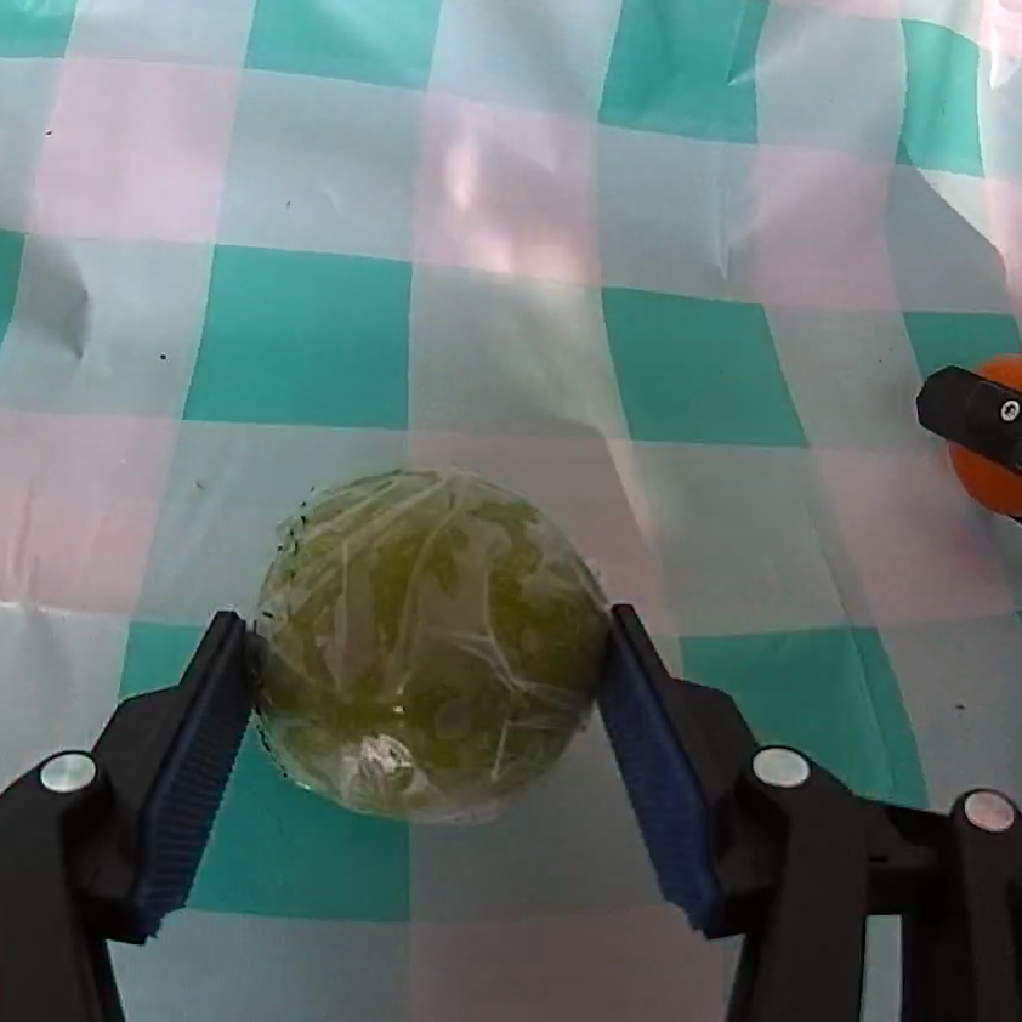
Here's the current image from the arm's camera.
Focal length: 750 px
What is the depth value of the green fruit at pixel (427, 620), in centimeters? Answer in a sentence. Relative to the camera, the green fruit at pixel (427, 620) sits at a depth of 9.6 centimetres.
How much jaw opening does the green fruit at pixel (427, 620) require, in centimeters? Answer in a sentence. The real width of the green fruit at pixel (427, 620) is roughly 5.0 centimetres.
